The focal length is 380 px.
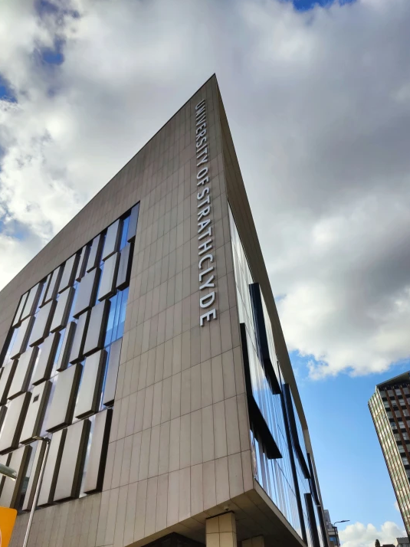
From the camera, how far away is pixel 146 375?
22.9m

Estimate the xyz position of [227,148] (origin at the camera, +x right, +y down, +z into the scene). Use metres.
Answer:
(1.89, -10.30, 31.02)

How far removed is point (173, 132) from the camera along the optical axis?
3543 centimetres

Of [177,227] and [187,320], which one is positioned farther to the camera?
[177,227]

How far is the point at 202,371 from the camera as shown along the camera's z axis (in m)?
19.7

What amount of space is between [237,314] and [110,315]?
44.8 ft

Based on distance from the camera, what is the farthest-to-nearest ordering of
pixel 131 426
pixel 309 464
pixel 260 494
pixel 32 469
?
1. pixel 309 464
2. pixel 32 469
3. pixel 131 426
4. pixel 260 494

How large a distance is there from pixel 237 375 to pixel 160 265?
1190cm

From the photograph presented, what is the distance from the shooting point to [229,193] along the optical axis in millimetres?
29878

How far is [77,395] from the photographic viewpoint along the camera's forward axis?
27726 mm

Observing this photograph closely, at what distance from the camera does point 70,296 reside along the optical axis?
3677 cm

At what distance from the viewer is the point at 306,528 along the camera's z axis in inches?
1573

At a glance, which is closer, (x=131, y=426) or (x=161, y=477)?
(x=161, y=477)

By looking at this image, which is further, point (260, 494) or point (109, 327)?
point (109, 327)

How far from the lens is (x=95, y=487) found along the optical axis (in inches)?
836

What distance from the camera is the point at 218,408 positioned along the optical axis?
17917mm

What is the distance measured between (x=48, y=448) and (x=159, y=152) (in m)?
26.6

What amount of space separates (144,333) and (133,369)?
2.42m

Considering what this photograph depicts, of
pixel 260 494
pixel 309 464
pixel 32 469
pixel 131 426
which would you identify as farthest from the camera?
pixel 309 464

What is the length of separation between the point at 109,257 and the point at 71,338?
786 cm

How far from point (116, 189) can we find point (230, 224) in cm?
1912

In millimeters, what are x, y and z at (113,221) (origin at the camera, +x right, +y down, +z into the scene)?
(-9063, -5178, 37248)

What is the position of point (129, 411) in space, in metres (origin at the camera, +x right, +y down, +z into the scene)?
(-4.52, 8.19, 22.43)
